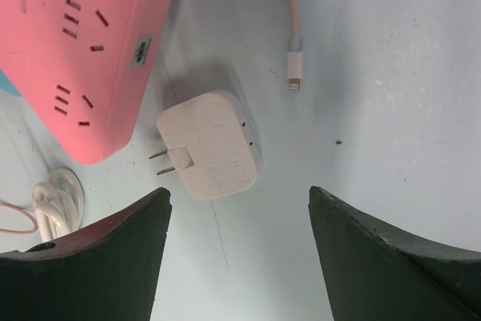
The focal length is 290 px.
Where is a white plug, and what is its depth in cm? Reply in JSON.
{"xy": [205, 128], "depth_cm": 17.4}
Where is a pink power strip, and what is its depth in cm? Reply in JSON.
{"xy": [71, 48], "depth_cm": 13.0}
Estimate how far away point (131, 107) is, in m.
0.154
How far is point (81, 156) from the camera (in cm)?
15.3
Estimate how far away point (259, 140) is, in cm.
18.4
